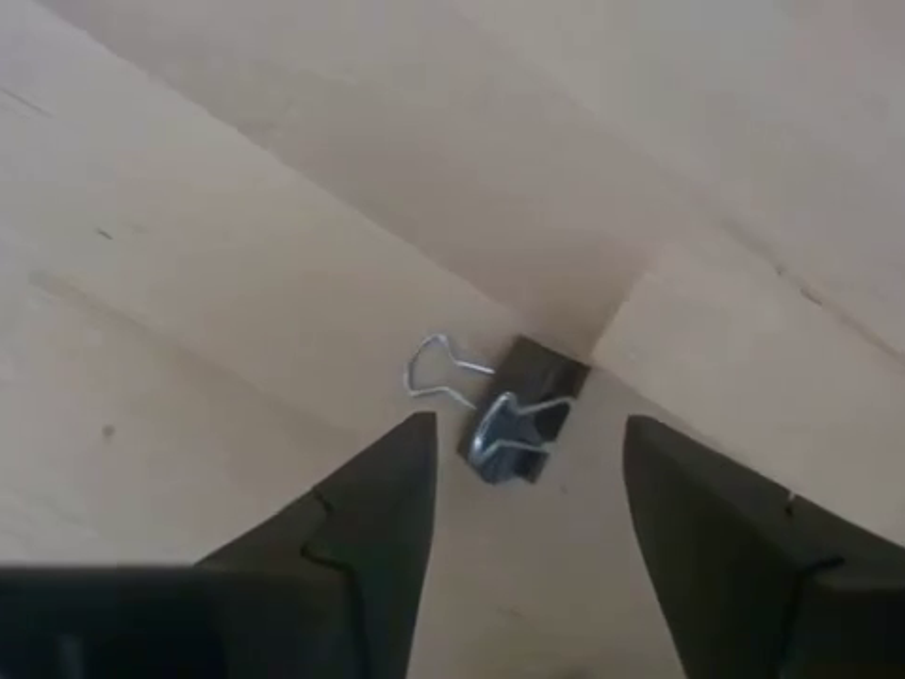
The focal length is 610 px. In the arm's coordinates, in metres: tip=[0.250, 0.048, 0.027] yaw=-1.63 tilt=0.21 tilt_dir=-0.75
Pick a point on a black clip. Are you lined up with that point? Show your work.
Black clip: pixel (523, 408)
Spot straight below the gripper: (500, 386)
Gap right in the picture ≈ 0.005 m
Gap up in the picture ≈ -0.005 m
Picture right, in the arm's axes = (cos(yaw), sin(yaw)) = (cos(-1.63), sin(-1.63)) = (-0.059, -0.998)
Picture up, in the arm's axes = (-sin(yaw), cos(yaw)) = (0.998, -0.059)
Move = gap right · picture right + gap up · picture up = 0.005 · (-0.059, -0.998) + (-0.005) · (0.998, -0.059) = (-0.005, -0.005) m
Target = tip + move = (0.250, 0.048) + (-0.005, -0.005) = (0.245, 0.043) m
Distance to move = √((-0.005)² + (-0.005)²) = 0.007 m
Lined up (within 0.02 m)? 0.007 < 0.02, so yes
